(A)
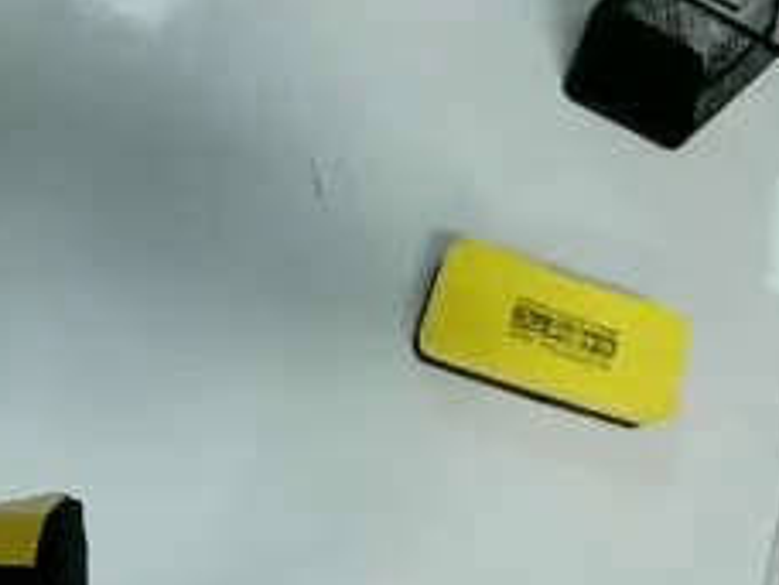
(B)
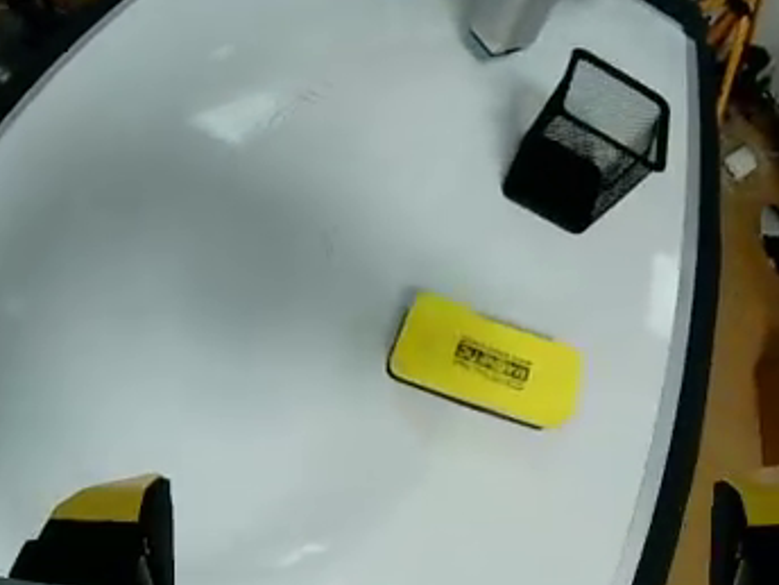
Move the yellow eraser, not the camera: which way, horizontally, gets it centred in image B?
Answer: left
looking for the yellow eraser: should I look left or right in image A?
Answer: right
